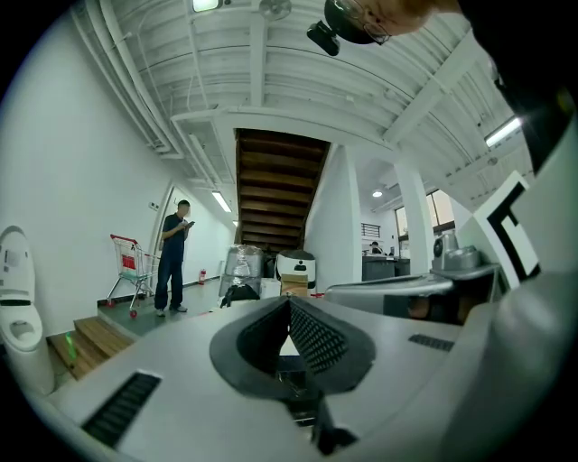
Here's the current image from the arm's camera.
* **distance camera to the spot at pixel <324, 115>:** 1.3 m.
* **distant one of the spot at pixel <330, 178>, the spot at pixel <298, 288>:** The spot at pixel <330, 178>.
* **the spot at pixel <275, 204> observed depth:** 2.4 m.
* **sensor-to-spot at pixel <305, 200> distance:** 2.2 m.
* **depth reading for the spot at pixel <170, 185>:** 1.9 m.
